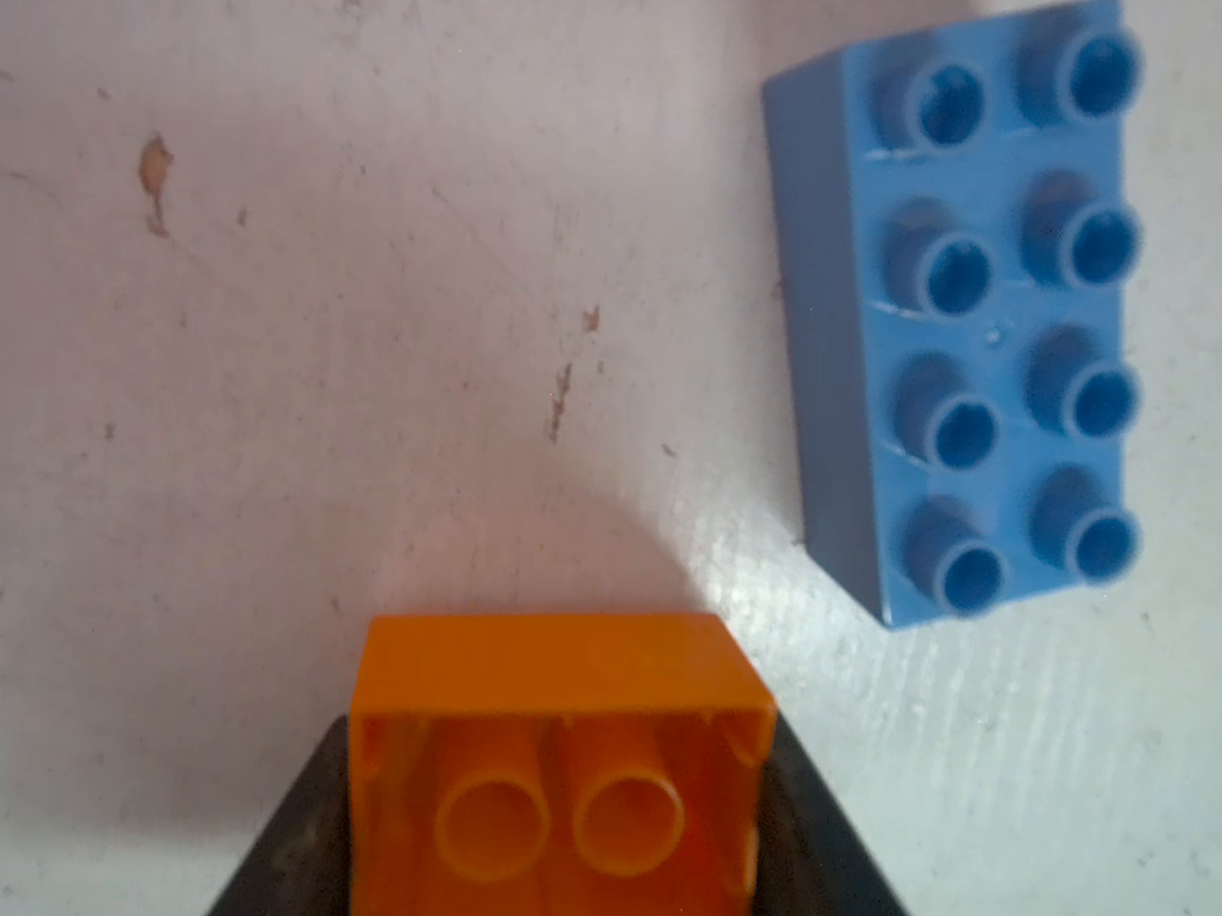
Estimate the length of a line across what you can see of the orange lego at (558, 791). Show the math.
Physical size ≈ 4.5 cm
Edges: (350, 794), (758, 790)
Size in pixels = √((758 − 350)² + (794 − 790)²) = 408 px
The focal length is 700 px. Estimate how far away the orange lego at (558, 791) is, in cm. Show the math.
Distance from the camera = focal length × physical size / size in pixels = 700 × 4.5 / 408 = 7.7 cm
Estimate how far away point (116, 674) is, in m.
0.10
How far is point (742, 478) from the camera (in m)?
0.10
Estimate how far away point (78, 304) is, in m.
0.09
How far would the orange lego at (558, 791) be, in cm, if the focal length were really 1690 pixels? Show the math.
Distance from the camera = focal length × physical size / size in pixels = 1690 × 4.5 / 408 = 18.6 cm
